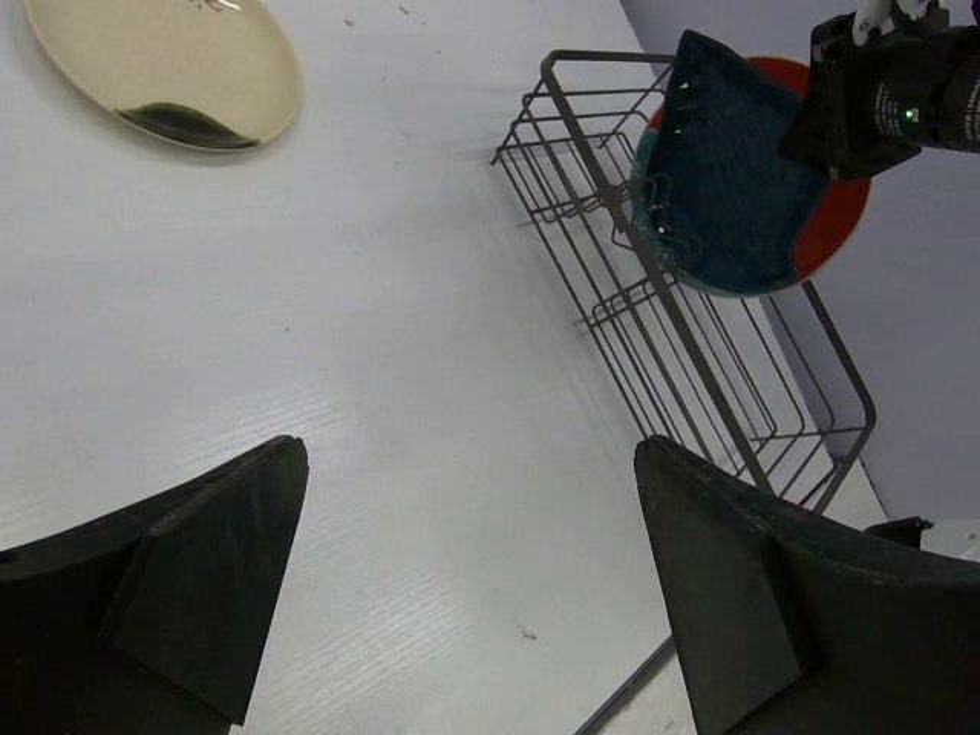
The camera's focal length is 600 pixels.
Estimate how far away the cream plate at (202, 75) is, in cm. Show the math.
Real span ~ 14.3 cm
Edge pixels: (66, 75), (299, 75)
Span in the image = 299 - 66 = 233 px
Distance from the camera = focal length * real span / span in the image = 600 * 14.3 / 233 = 36.8 cm
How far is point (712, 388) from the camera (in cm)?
42.4
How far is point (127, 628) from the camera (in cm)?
7.8
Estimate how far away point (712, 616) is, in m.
0.100
